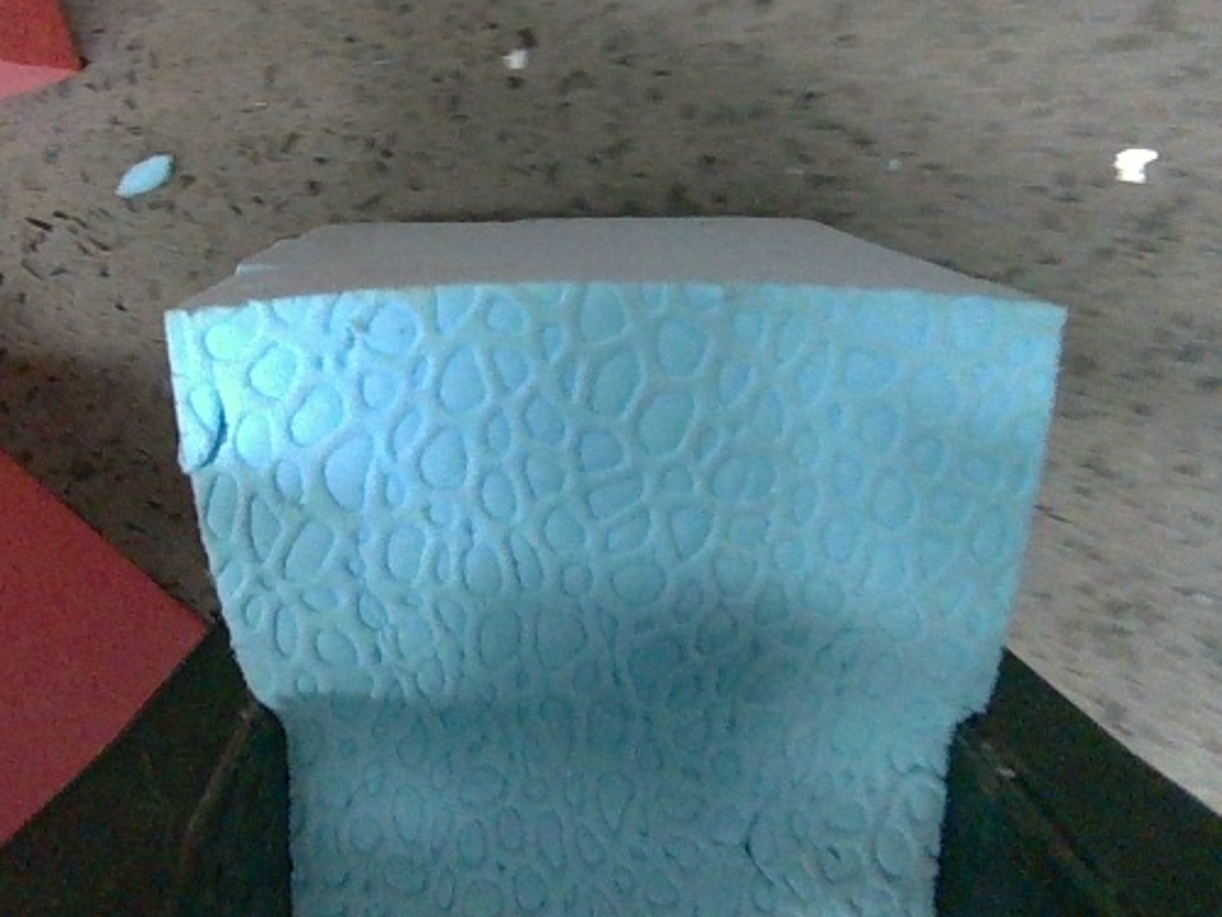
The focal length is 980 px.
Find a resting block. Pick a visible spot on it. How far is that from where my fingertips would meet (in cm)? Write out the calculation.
Where the fingertips would meet: at (564, 567), depth ≈ 10.2 cm
Resting block: at (614, 529), depth ≈ 7.0 cm
Ahead = object depth - fingertip depth = 7.0 - 10.2 = -3.2 cm
Right of the fingertips ≈ 0.1 cm
Down from the fingertips ≈ -0.9 cm
Straight-line distance = √(ahead² + right² + down²) = √((-3.2)² + 0.1² + (-0.9)²) = 3.3 cm
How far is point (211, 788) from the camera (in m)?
0.063
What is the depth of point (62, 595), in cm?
12.1
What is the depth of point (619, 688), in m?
0.072
